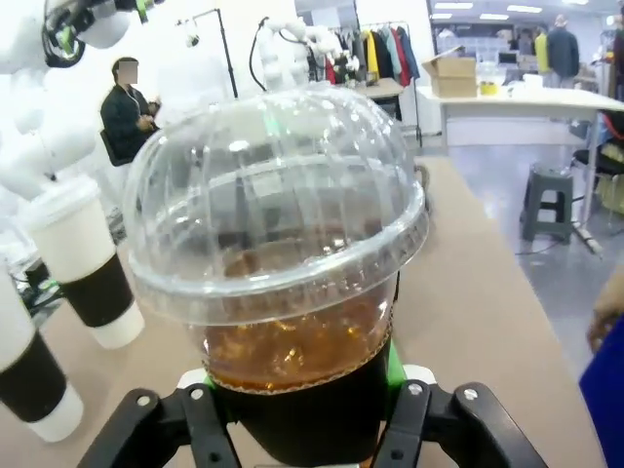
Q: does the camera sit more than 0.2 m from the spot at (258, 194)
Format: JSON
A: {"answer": false}
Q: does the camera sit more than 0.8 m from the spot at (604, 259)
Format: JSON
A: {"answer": true}
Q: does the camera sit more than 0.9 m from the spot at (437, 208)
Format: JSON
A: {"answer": false}
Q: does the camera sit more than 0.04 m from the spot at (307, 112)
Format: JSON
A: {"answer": true}
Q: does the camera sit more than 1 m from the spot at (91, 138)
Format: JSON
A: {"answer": false}
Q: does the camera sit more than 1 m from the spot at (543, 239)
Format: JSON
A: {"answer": true}
